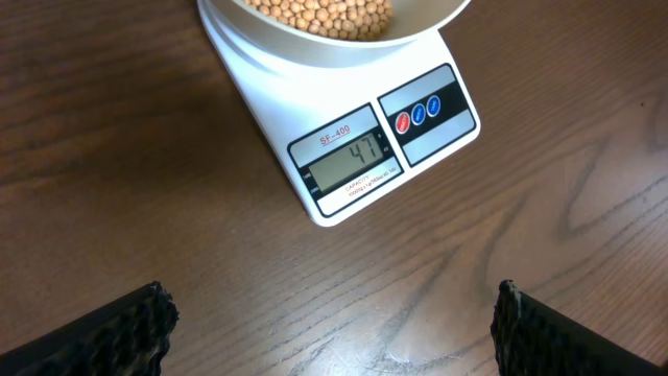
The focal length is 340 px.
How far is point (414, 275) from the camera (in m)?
0.250
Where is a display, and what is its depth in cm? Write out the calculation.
Location: (360, 153)
Endpoints: (315, 179), (377, 143)
Span in pixels = sqrt((377 - 315)**2 + (179 - 143)**2) = 72 px
Real span ~ 5.1 cm
Distance = focal length * real span / span in pixels = 340 * 5.1 / 72 = 24.1 cm
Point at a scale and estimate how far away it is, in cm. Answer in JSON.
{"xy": [362, 123], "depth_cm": 23.2}
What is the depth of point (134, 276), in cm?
20.5
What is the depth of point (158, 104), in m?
0.220
